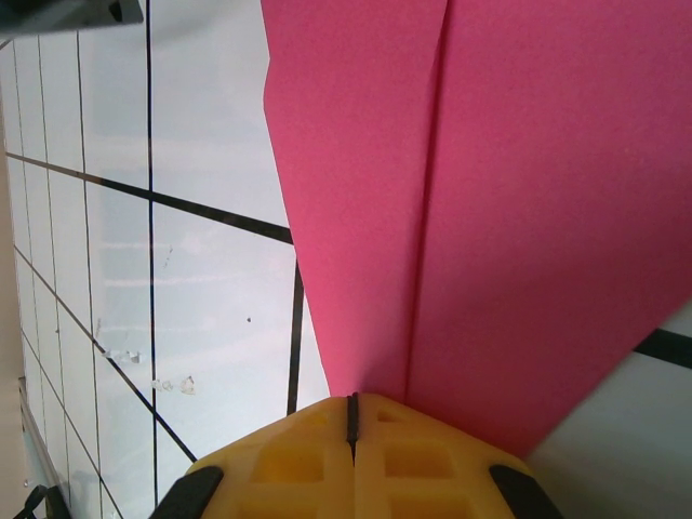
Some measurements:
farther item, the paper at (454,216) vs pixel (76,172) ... Pixel (76,172)
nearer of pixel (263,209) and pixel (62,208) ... Pixel (263,209)
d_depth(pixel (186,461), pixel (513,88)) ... 110 millimetres
